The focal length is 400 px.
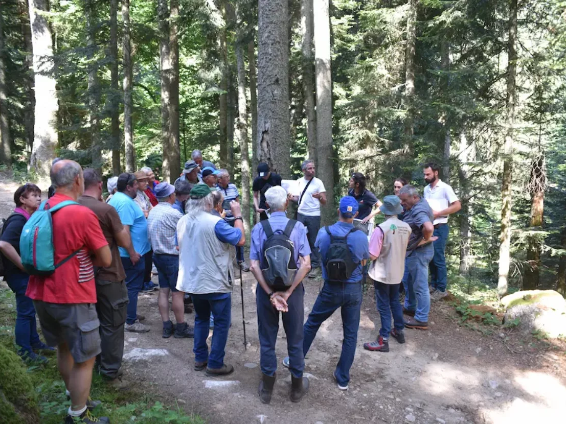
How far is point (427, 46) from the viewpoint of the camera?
1340cm

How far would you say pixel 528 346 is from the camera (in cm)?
625

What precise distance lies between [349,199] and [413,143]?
335 inches

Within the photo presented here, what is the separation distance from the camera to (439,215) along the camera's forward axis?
22.4 ft

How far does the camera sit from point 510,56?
902cm

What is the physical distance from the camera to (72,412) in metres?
3.04

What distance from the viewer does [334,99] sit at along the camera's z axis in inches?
651

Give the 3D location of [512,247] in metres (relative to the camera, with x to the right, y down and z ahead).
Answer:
(6.13, 0.95, 10.90)

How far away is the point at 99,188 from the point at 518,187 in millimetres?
12434

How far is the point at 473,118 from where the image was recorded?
31.2 ft

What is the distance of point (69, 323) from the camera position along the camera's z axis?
9.89 feet

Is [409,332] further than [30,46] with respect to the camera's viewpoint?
No

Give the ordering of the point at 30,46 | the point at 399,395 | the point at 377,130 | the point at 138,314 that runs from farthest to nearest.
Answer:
the point at 30,46 → the point at 377,130 → the point at 138,314 → the point at 399,395

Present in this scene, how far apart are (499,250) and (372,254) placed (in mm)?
6597

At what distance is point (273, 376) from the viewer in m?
4.19

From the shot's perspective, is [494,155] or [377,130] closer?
[494,155]

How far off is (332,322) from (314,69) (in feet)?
35.0

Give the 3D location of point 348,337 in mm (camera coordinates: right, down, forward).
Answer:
(745, 1427, 4585)

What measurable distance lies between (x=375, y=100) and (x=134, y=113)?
355 inches

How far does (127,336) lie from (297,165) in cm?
1408

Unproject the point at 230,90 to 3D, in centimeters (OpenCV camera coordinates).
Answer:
(-241, -561, 1864)

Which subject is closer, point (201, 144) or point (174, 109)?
point (174, 109)

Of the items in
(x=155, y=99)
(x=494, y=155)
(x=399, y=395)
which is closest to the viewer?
(x=399, y=395)
